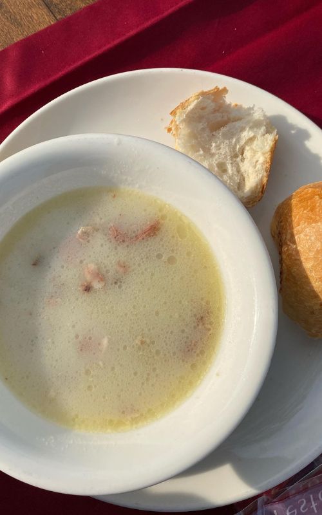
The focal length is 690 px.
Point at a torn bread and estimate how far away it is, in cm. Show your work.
Location: (226, 141)
Edge pixels: (186, 100), (266, 181)
Apparent span = √((266 - 186)² + (181 - 100)²) = 114 px
Actual span ≈ 6.5 cm
Distance = focal length · actual span / apparent span = 690 · 6.5 / 114 = 39.3 cm
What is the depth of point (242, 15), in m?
0.432
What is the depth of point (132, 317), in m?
0.370
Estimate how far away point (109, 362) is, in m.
0.371
